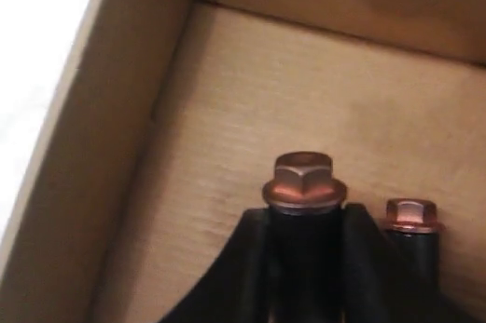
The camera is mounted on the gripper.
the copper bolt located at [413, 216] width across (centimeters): 1.1
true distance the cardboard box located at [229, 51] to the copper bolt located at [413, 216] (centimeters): 9.4
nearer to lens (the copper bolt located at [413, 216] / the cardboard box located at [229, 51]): copper bolt
